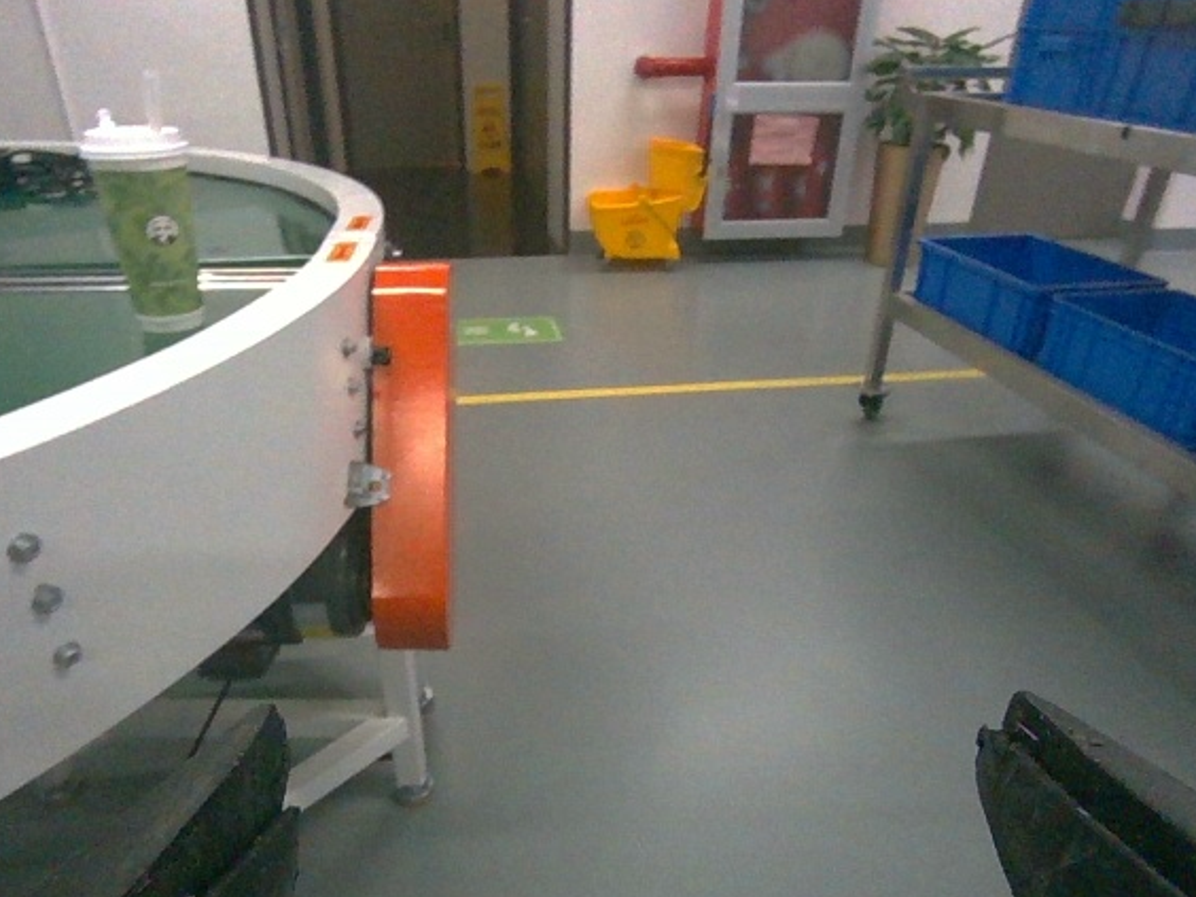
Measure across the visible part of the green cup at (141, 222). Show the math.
True size ≈ 18.2 cm
Edges: (132, 125), (151, 330)
Apparent size = sqrt((151 - 132)^2 + (330 - 125)^2) = 206 px
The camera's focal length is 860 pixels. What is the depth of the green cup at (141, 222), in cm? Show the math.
Depth = focal length * true size / apparent size = 860 * 18.2 / 206 = 76.0 cm
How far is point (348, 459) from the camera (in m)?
0.904
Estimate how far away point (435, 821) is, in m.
1.322
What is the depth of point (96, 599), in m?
0.604
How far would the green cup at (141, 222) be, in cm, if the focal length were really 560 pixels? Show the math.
Depth = focal length * true size / apparent size = 560 * 18.2 / 206 = 49.5 cm
